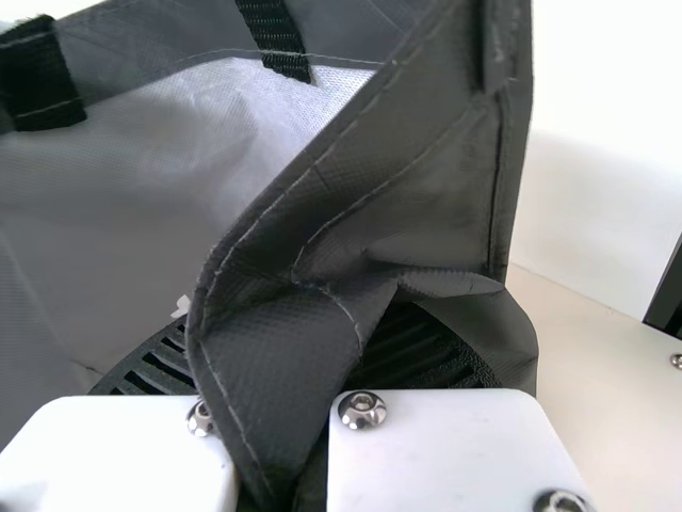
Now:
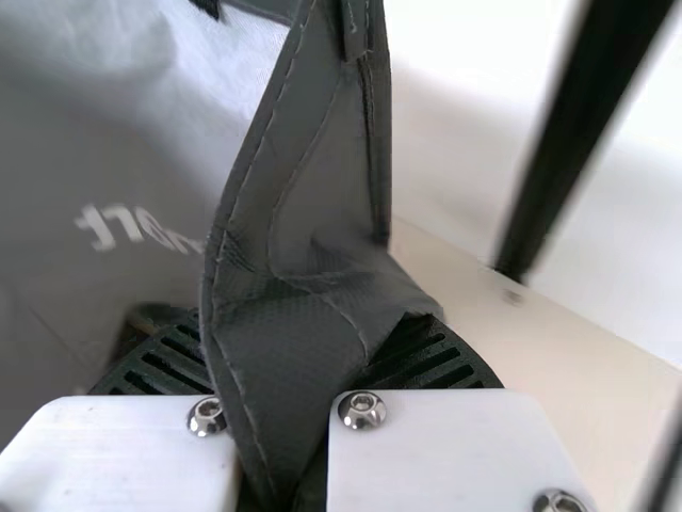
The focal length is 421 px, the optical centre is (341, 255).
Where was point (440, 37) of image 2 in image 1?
[588, 64]
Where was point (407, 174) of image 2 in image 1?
[536, 219]
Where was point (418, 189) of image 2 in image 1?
[549, 235]
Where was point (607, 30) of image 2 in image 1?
out of view
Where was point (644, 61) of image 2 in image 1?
out of view
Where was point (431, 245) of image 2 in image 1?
[565, 298]
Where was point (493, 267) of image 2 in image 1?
[651, 324]
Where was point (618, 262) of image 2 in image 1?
out of view
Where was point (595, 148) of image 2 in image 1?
out of view
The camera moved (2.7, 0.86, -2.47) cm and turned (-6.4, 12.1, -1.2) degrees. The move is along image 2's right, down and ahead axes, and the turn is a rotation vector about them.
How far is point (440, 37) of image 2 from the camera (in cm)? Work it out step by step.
Same point in image 1: (588, 64)
Lens distortion: small
Without the rotation = (588, 64) rotated by (6.4, -12.1, 1.2) degrees = (494, 30)
Parallax in x = 494 − 440 = 54 px
Pixels from centre = 494 − 341 = 153 px
Depth = (focal length × move right − pixels from centre × move ahead) / parallax = (421 × 2.7 − 153 × (-2.47)) / 54 = (1136.7 − (-377.91)) / 54 = 1514.61 / 54 = 28.0 cm
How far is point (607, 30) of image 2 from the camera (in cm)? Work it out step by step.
Same point in image 1: out of view, so can't triangulate
Estimated depth ≈ 20.6 cm
